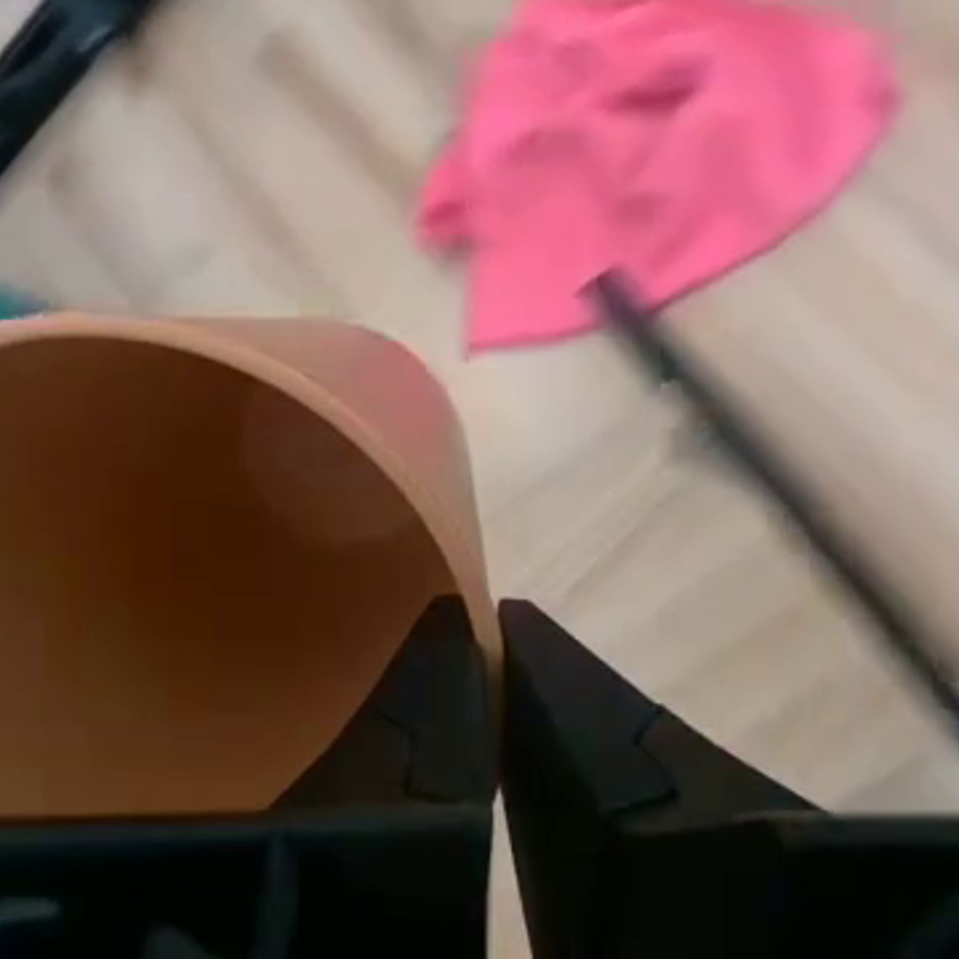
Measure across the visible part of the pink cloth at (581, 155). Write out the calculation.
Actual span ~ 25.4 cm
Opposite edges: (419, 215), (877, 47)
Span in pixels = sqrt((877 - 419)**2 + (215 - 47)**2) = 488 px
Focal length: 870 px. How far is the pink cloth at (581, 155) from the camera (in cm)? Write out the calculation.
Distance = focal length * actual span / span in pixels = 870 * 25.4 / 488 = 45.3 cm
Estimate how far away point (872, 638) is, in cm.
37.1
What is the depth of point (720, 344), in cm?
46.2
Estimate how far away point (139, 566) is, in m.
0.166
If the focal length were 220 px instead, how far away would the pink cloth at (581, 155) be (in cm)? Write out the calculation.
Distance = focal length * actual span / span in pixels = 220 * 25.4 / 488 = 11.5 cm
